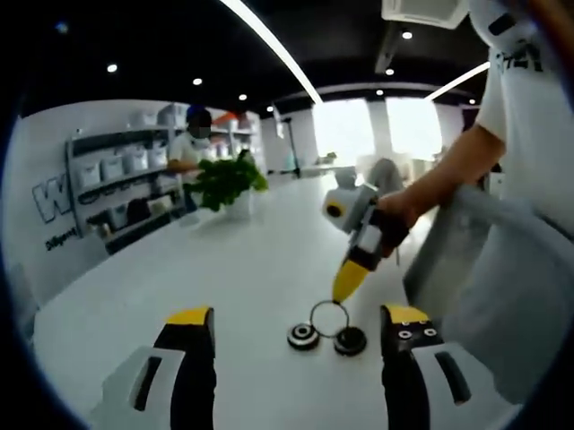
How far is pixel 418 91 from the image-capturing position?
11.084ft

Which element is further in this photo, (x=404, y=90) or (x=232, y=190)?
(x=404, y=90)

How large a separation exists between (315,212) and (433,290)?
593mm

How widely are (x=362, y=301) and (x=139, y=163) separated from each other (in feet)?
7.72

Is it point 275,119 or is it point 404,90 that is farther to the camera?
point 404,90

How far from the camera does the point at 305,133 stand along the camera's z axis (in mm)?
4934

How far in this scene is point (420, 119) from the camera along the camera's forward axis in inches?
145.37

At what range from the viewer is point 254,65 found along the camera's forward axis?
2.79 metres

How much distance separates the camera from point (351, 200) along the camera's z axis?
0.26 metres

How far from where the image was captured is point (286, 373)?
18.0 cm

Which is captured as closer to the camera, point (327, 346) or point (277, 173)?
point (327, 346)

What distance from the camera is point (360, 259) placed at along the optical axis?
20.8 centimetres

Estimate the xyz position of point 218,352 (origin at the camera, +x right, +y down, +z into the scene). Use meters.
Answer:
(-0.109, 0.194, 0.214)

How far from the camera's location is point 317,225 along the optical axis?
0.65 meters

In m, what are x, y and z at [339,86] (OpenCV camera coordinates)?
(1.100, -3.183, 3.632)

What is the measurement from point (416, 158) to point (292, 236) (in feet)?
16.60

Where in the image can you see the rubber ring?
(329, 304)

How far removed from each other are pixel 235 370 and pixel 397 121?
5.48 m
